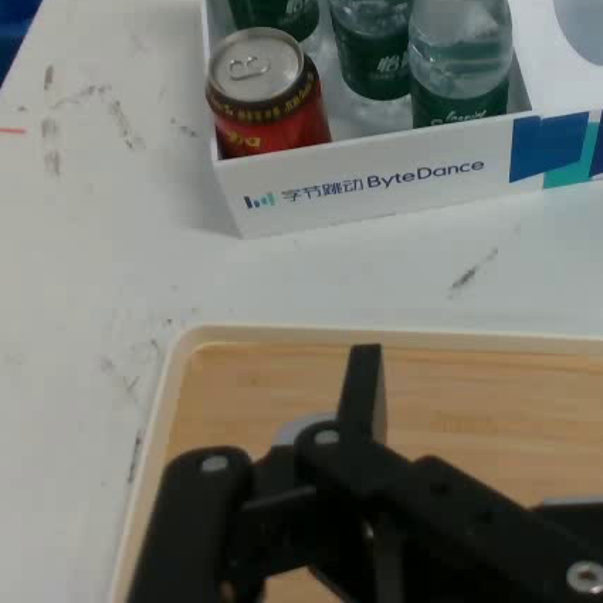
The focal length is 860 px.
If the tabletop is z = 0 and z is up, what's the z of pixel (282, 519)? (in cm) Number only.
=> 34.6
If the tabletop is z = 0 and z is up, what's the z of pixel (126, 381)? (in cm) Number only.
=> 0.0
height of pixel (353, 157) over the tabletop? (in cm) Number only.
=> 6.8
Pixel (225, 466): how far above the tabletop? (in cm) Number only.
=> 34.9
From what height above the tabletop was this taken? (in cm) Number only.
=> 47.3
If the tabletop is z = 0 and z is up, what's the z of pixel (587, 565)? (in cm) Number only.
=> 37.6
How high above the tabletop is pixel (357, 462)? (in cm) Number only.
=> 35.0
